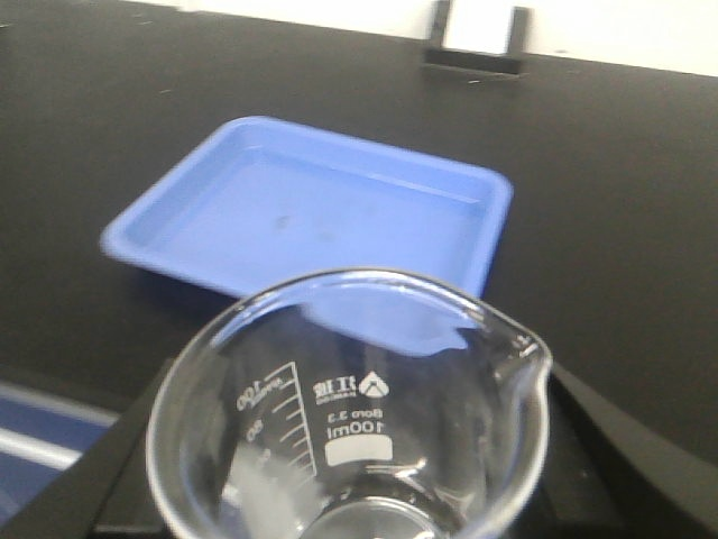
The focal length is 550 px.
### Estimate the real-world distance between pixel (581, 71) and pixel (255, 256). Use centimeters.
60.8 centimeters.

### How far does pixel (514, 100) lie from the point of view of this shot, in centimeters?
77.3 centimeters.

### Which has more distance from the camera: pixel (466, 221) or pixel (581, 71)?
Pixel (581, 71).

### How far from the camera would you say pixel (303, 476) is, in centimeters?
12.9 centimeters.

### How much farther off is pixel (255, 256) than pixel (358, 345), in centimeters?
39.7 centimeters.

